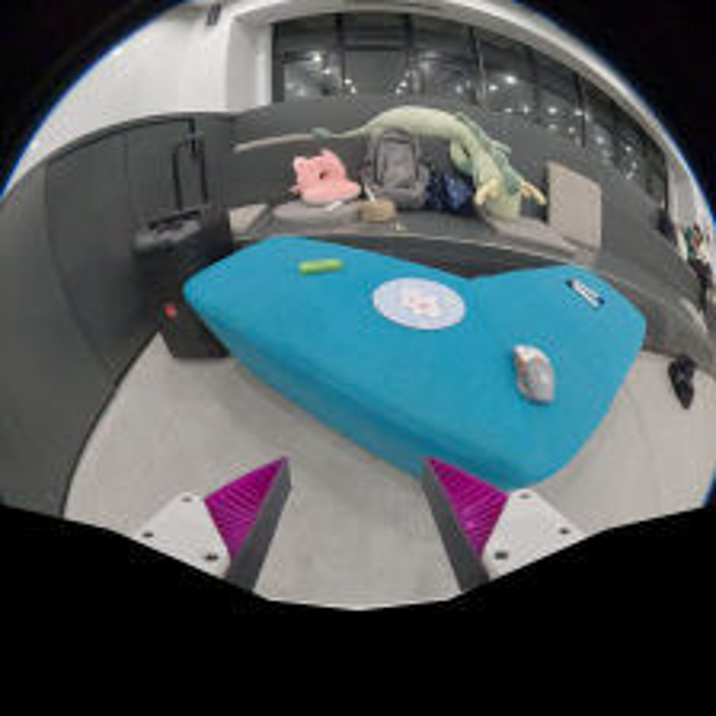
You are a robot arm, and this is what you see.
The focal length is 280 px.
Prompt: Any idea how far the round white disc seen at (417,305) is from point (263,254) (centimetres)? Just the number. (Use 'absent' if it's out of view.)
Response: 54.8

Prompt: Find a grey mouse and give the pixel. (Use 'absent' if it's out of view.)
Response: (532,372)

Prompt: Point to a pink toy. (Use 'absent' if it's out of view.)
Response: (318,174)

